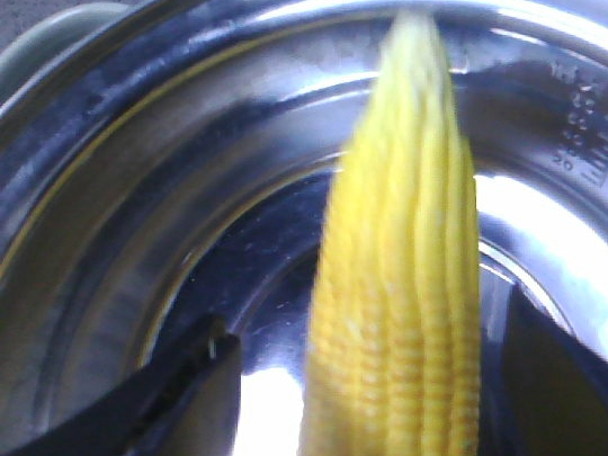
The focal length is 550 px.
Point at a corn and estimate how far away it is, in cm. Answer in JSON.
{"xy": [394, 357], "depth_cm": 11.5}
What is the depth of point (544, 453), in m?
0.094
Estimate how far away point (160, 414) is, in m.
0.079
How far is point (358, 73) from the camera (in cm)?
17.1
